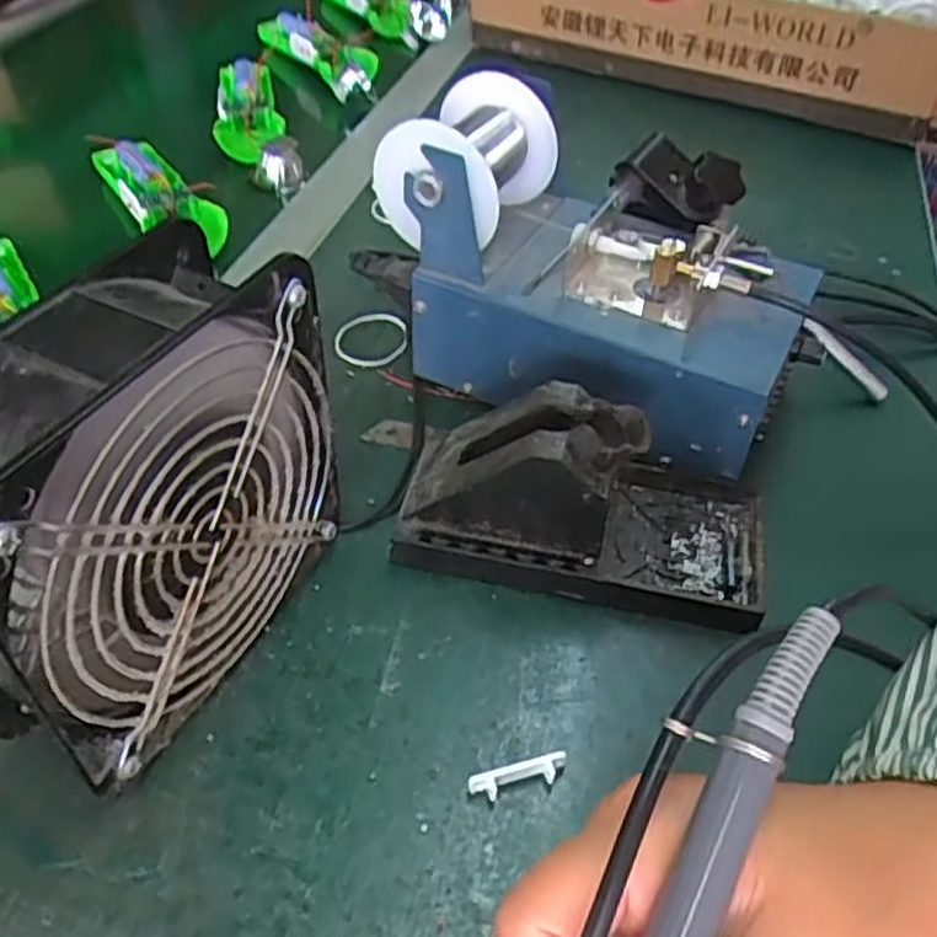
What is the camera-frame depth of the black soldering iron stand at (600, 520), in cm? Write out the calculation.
Edge pixels: (411, 479), (763, 550)
Actual size across the view ~ 15.7 cm
Apparent size = sqrt((763 - 411)**2 + (550 - 479)**2) = 359 px
Focal length ~ 850 px
Distance from the camera = focal length * actual size / apparent size = 850 * 15.7 / 359 = 37.2 cm
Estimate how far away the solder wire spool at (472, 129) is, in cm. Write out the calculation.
Edge pixels: (388, 224), (545, 102)
Actual size across the view ~ 9.8 cm
Apparent size = sqrt((545 - 388)**2 + (224 - 102)**2) = 199 px
Distance from the camera = focal length * actual size / apparent size = 850 * 9.8 / 199 = 41.9 cm
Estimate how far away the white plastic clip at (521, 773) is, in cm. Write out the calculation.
Edge pixels: (467, 792), (566, 763)
Actual size across the view ~ 3.7 cm
Apparent size = sqrt((566 - 467)**2 + (792 - 763)**2) = 103 px
Distance from the camera = focal length * actual size / apparent size = 850 * 3.7 / 103 = 30.5 cm
